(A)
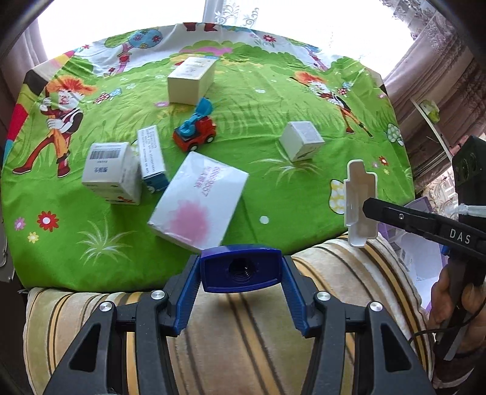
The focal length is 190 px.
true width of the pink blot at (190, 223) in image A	33 mm.
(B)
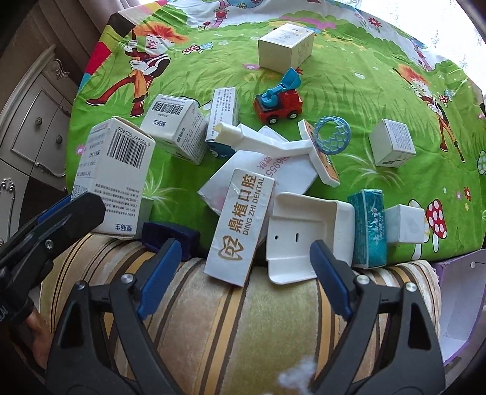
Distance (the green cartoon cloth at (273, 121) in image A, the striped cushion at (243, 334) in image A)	288 mm.
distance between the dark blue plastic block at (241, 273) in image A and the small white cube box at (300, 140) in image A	181 mm.
